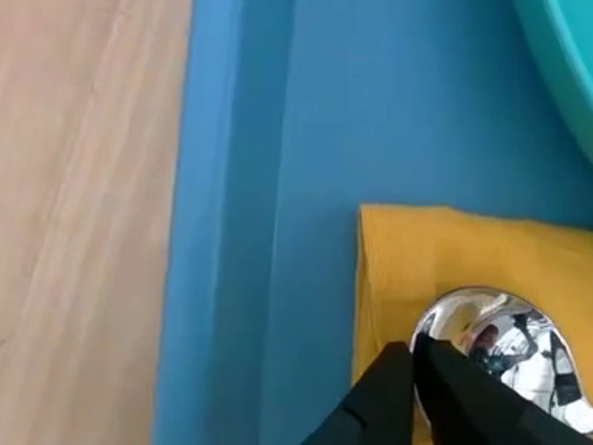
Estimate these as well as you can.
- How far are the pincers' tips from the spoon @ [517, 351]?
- roughly 2.4 cm
